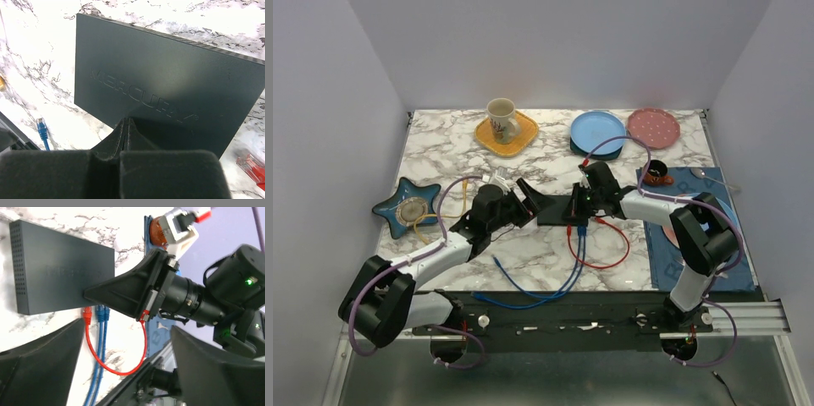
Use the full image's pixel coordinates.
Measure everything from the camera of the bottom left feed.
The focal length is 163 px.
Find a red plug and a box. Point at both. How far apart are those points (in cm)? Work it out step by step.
Red plug: pixel (87, 315), depth ≈ 26.2 cm
Box: pixel (62, 269), depth ≈ 20.6 cm
Offset in the image plane ≈ 6.4 cm
Depth offset = 26.2 - 20.6 = 5.6 cm
Straight-line distance = √(offset in the image plane² + depth offset²) = √(6.4² + 5.6²) = 8.5 cm
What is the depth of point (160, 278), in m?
0.220
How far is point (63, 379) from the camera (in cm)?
10.4
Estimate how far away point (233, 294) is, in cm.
20.1
